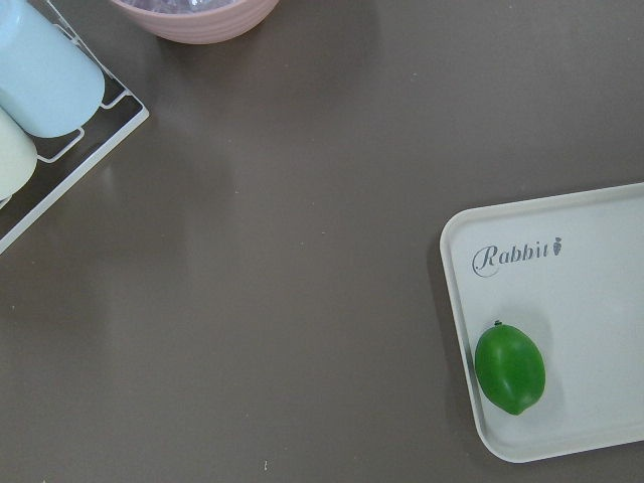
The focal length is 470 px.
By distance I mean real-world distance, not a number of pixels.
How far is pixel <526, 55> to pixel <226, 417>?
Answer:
About 44.9 cm
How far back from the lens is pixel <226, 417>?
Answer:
About 40.3 cm
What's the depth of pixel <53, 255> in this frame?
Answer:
About 42.6 cm
